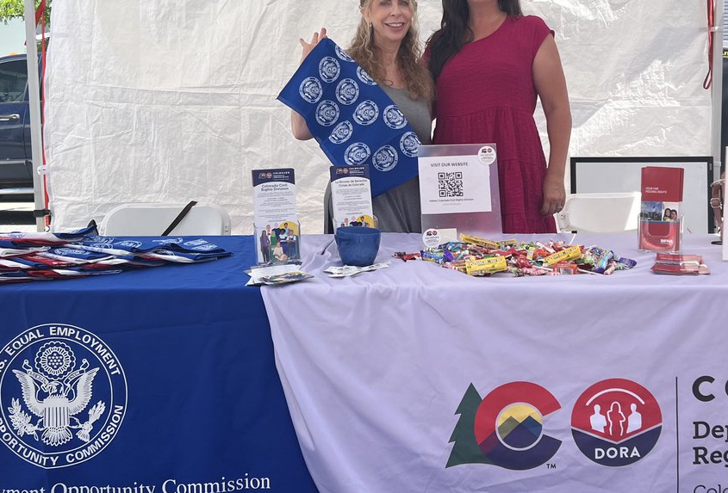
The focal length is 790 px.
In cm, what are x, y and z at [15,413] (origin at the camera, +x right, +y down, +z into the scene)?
(-69, 33, 164)

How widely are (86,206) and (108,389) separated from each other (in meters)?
2.42

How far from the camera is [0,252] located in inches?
71.1

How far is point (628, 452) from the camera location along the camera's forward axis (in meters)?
1.56

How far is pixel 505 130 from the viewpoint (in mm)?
2481

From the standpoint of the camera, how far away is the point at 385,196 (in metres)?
2.42

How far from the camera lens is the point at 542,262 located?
1751mm

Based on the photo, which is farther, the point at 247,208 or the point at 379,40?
the point at 247,208

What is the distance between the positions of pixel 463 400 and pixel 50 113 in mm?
2974

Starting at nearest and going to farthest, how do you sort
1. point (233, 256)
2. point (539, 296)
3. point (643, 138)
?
point (539, 296) < point (233, 256) < point (643, 138)

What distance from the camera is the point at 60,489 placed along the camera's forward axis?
5.38 feet

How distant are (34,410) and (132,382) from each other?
7.8 inches

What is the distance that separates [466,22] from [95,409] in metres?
1.69

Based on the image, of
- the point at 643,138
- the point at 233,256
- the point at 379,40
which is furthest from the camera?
the point at 643,138

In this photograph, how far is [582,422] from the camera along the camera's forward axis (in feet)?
5.14

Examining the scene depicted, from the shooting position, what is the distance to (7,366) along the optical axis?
1.64 m

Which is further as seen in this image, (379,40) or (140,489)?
(379,40)

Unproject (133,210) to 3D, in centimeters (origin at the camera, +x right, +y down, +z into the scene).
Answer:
(-87, -14, 306)

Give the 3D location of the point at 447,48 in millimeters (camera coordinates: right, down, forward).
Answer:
(277, -657, 2578)

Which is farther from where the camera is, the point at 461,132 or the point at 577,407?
the point at 461,132

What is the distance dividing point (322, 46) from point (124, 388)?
115 centimetres

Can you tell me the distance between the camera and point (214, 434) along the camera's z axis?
1.64m

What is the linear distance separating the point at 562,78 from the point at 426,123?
0.49m
